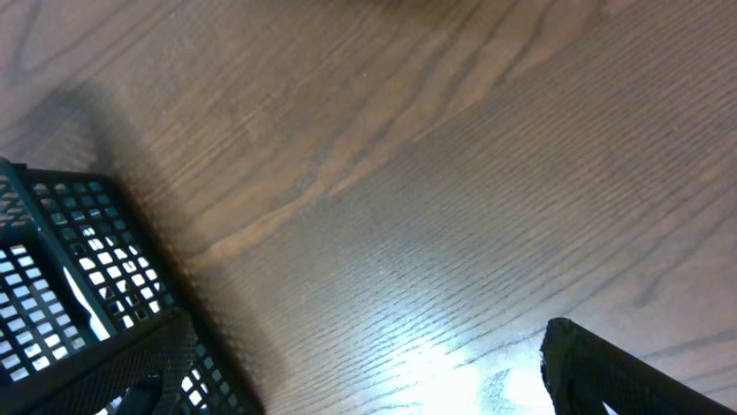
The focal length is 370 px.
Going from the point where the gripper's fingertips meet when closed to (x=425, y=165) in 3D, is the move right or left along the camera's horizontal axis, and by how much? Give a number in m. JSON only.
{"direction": "right", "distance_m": 0.044}

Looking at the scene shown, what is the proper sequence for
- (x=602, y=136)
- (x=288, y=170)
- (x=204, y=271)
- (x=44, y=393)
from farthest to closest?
(x=204, y=271), (x=288, y=170), (x=602, y=136), (x=44, y=393)

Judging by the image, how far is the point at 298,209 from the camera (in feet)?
0.964

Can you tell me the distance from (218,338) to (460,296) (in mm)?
209

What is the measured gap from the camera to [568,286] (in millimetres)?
263

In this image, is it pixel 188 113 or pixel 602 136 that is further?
pixel 188 113

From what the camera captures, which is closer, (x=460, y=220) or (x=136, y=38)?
(x=460, y=220)

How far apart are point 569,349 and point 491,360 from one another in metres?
0.221

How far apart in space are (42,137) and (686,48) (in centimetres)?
50.1

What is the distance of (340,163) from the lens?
28.2cm

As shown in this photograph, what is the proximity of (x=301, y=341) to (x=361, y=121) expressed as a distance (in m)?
0.185

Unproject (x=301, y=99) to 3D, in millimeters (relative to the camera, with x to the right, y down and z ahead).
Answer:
(-48, -80, 281)

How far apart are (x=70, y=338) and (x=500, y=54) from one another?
1.375 ft

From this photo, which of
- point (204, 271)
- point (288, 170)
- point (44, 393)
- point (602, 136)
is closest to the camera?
point (44, 393)

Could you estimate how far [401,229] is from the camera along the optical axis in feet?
0.920

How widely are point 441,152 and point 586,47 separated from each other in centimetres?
11.3

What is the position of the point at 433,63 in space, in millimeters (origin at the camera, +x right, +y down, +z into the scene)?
(48, -99, 260)

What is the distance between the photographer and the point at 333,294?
0.298m

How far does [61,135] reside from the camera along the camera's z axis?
1.072 feet

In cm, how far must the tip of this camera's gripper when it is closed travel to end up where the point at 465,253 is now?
19.4

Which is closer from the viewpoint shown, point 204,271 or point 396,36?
point 396,36

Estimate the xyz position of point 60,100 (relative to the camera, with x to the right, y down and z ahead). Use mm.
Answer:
(-266, -91, 322)

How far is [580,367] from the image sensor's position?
0.258 ft

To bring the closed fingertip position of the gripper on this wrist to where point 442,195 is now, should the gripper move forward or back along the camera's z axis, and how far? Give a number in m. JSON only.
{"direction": "forward", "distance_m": 0.176}

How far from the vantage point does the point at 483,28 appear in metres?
0.251

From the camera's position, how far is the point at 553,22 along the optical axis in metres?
0.242

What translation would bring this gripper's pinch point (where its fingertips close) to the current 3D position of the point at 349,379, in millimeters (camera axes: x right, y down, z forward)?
(-13, 108, 211)
